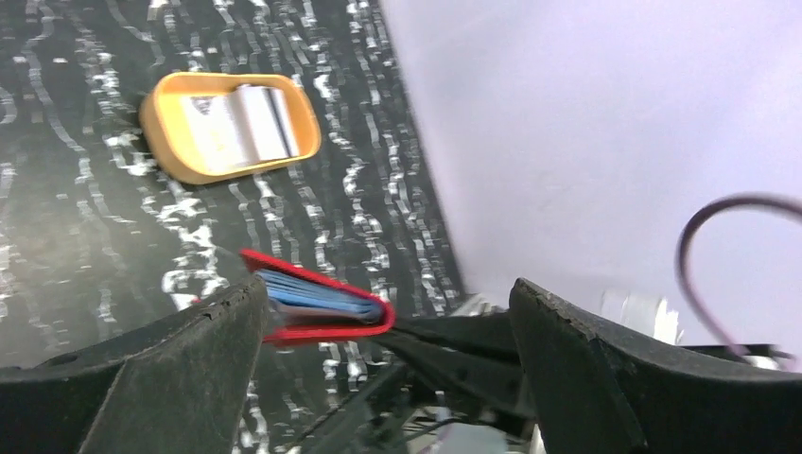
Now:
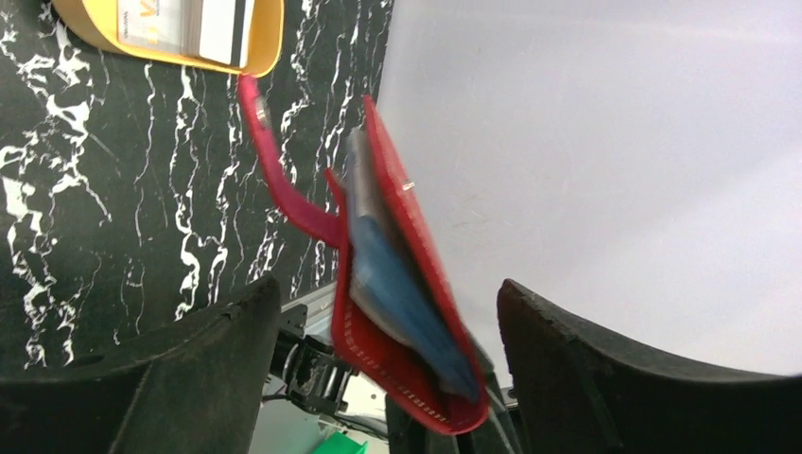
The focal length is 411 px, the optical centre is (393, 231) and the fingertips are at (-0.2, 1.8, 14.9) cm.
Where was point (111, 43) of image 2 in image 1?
[203, 173]
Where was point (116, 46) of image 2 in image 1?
[210, 177]
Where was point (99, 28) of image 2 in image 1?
[197, 170]
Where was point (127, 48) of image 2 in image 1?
[216, 176]
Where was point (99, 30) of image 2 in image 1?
[197, 171]
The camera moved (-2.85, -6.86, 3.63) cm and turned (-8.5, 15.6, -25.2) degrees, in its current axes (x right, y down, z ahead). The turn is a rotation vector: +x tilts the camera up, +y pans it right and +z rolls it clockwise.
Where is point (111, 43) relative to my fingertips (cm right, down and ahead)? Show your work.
Same point in image 1: (203, 173)
Lens distortion: small
With the camera's turn undone = (203, 173) rotated by (8.5, -15.6, 25.2) degrees = (104, -29)
Shift in y = -29 - 43 = -72 px
Pixels from centre = -29 - 231 = -260 px
Depth = (focal length · move down - pixels from centre · move ahead) / shift = (411 · (-6.86) - (-260) · 3.63) / (-72) = (-2819.46 - (-943.8)) / (-72) = -1875.66 / (-72) = 26.1 cm
Right of the camera ≈ -18.3 cm
Down from the camera ≈ -12.2 cm
From the fingertips = (right, down, depth) - fingertips = (-18.3, -12.2, 26.1) - (-0.2, 1.8, 14.9) = (-18.1, -14.0, 11.2) cm
Would closing now pinch that exact spot? no
